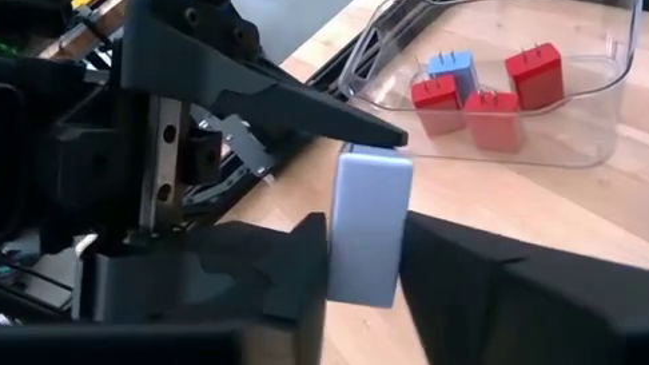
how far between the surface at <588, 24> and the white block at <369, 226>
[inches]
20.3 inches
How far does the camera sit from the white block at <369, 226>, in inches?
3.8 inches
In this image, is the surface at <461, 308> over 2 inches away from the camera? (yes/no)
Yes
